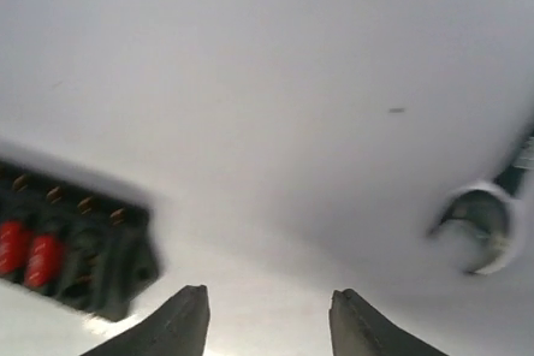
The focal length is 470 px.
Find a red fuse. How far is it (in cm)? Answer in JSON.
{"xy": [46, 259], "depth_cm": 18.2}
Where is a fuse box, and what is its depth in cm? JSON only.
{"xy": [42, 232], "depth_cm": 18.6}
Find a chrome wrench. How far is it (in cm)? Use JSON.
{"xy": [488, 205], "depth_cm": 17.0}
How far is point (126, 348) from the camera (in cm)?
9.2
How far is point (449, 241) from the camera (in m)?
0.177
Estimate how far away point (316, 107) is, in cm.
18.3
